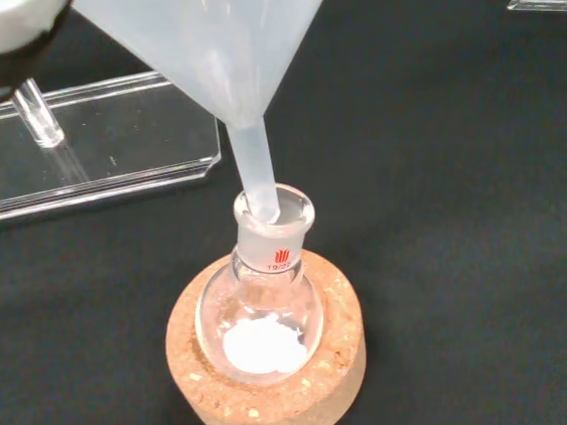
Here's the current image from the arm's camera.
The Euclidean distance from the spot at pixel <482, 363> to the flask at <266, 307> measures 95 mm.
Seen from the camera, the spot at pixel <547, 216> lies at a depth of 293 mm.
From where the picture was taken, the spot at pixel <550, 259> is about 278 mm away.
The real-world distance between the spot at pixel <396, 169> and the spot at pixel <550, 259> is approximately 89 mm.
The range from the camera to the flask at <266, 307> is 223 mm.
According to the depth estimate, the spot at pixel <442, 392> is 246 mm from the camera.
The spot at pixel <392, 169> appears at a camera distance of 327 mm.
